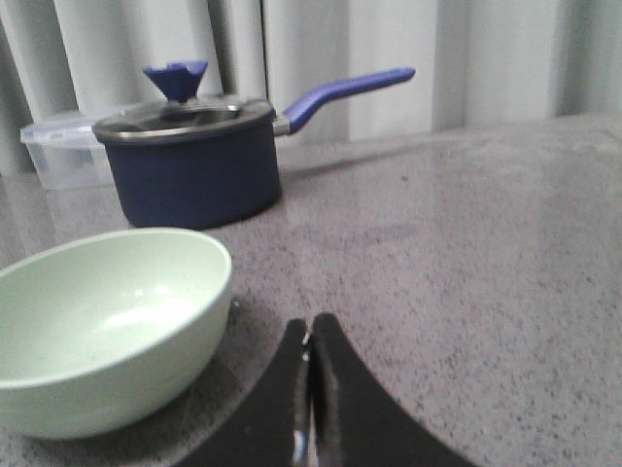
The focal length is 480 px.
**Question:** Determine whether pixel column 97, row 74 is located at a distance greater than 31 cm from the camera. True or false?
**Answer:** True

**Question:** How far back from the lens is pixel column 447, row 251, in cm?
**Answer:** 35.1 cm, roughly.

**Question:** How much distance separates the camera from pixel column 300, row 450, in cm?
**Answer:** About 6.4 cm from the camera.

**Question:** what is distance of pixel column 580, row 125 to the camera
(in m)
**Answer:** Maybe 0.641 m.

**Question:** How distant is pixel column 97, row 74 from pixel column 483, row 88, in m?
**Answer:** Looks like 0.531 m.

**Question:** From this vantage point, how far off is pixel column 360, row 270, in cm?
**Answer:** Maybe 33.8 cm.

